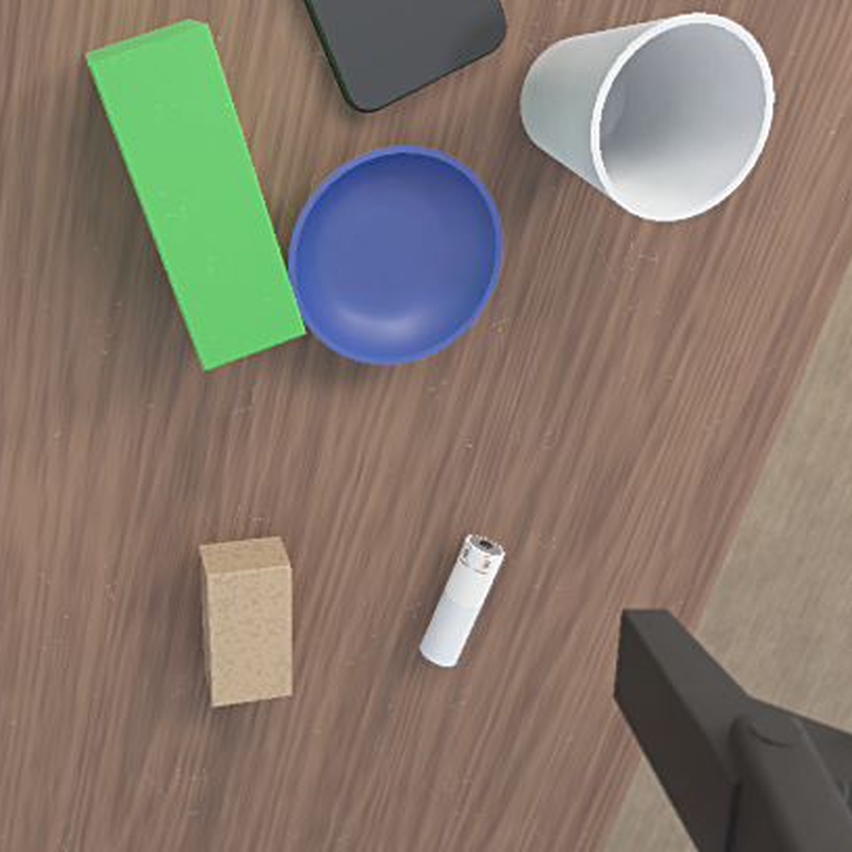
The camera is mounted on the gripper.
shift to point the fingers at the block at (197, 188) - left by 3 cm / up by 4 cm
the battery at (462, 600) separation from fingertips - 40 cm
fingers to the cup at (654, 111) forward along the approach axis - 33 cm
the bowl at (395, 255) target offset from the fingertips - right by 5 cm / up by 1 cm / forward by 33 cm
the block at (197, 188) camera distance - 35 cm
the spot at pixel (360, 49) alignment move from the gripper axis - right by 3 cm / up by 10 cm
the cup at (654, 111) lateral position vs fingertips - right by 16 cm
